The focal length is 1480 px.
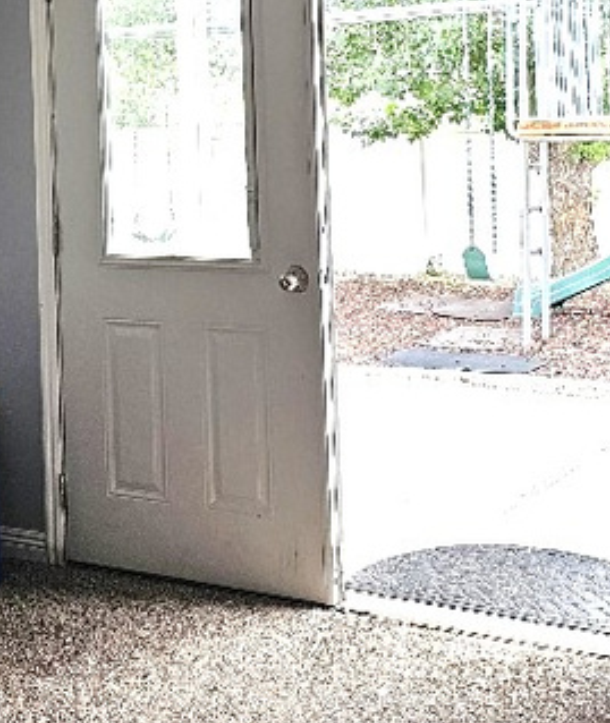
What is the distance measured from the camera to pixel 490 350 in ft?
29.0

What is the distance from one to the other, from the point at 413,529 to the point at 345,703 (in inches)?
67.2

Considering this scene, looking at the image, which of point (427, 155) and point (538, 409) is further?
point (427, 155)

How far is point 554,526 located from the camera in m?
5.30

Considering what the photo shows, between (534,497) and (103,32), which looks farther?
(534,497)

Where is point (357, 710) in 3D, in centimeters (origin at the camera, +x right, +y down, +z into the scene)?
(12, 84, 360)

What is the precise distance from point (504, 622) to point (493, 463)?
6.98 ft

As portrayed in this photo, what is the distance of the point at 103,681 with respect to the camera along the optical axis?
3802mm

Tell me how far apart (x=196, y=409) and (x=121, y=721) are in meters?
1.20

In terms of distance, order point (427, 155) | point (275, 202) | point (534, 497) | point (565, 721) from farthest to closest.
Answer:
point (427, 155), point (534, 497), point (275, 202), point (565, 721)

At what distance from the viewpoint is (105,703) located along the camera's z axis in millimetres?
3657

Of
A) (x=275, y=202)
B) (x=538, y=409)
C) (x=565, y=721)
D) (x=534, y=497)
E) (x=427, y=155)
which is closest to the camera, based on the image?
(x=565, y=721)

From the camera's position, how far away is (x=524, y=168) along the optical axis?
9287mm

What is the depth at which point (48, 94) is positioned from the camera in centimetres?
457

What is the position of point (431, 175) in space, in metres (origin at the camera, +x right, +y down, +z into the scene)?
(0.89, -1.30, 10.33)

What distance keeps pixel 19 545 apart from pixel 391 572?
4.00 ft

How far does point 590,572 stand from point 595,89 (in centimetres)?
514

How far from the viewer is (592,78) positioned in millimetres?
9214

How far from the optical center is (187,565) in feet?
15.1

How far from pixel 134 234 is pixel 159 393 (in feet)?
1.63

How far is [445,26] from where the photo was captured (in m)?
10.5

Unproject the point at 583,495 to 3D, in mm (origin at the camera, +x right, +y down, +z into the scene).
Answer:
(1071, 512, 5770)
